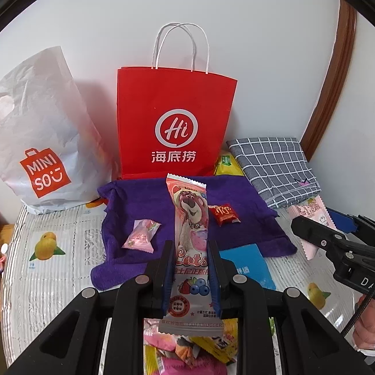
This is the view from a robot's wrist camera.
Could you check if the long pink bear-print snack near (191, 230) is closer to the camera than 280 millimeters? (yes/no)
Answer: Yes.
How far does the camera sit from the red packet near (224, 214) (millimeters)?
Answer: 352
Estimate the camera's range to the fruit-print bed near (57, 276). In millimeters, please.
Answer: 212
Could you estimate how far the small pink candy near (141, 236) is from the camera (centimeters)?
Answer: 28.3
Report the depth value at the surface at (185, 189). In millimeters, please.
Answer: 137
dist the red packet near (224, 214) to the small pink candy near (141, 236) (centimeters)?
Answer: 16.9
